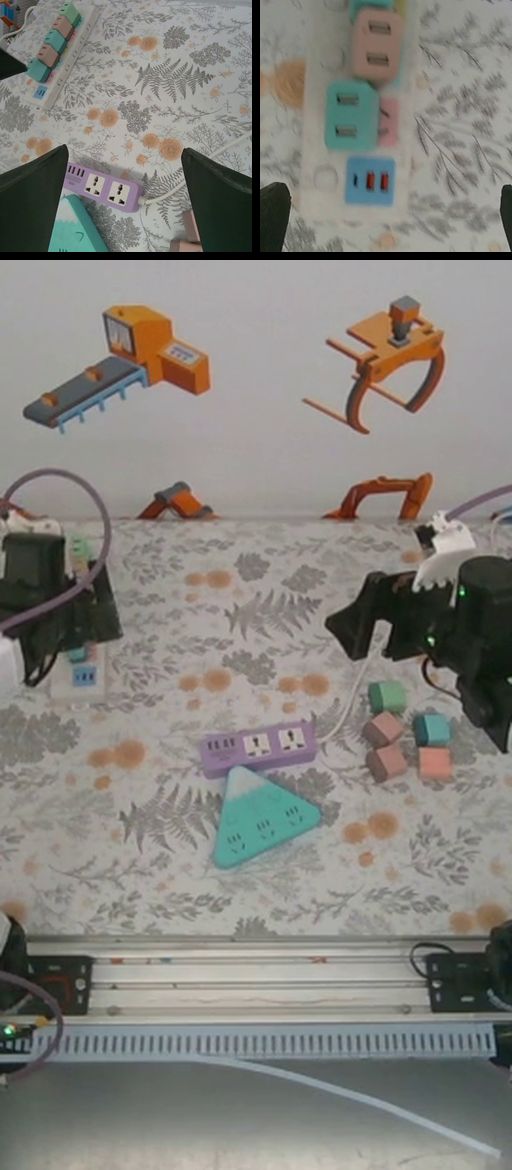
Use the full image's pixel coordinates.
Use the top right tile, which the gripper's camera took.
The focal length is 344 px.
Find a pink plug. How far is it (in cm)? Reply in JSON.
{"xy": [377, 46], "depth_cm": 19.5}
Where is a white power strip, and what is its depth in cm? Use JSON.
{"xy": [314, 147], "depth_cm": 24.1}
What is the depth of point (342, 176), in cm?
24.2
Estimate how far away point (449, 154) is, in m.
0.28
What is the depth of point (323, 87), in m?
0.26
